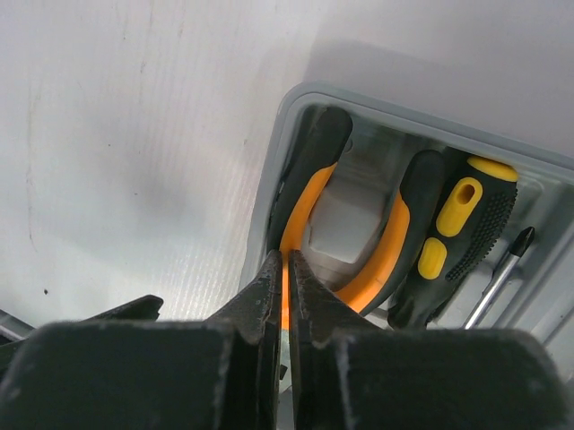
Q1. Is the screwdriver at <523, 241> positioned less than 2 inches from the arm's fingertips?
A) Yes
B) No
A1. B

